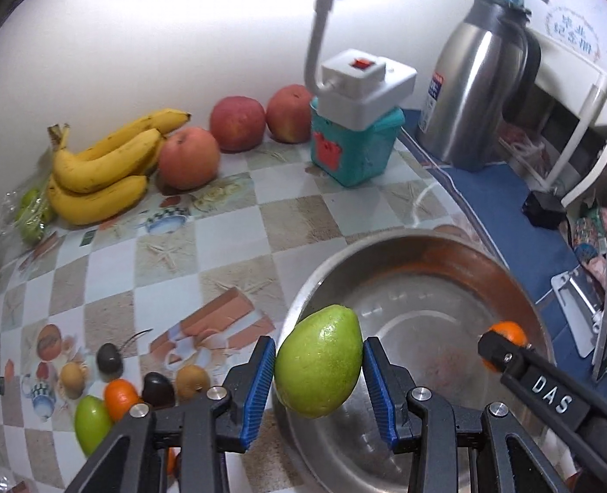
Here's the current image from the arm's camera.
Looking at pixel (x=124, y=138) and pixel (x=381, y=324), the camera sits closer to pixel (x=381, y=324).
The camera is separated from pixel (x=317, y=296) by 18.2 cm.
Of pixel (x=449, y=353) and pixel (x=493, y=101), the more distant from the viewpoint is pixel (x=493, y=101).
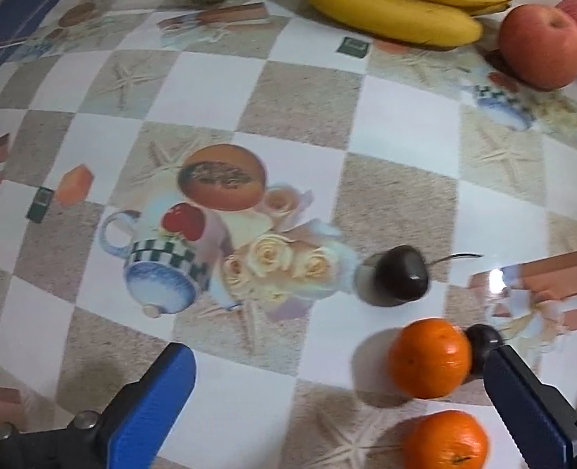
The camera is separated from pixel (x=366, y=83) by 20.8 cm.
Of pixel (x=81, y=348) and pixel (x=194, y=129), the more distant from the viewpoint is pixel (x=194, y=129).
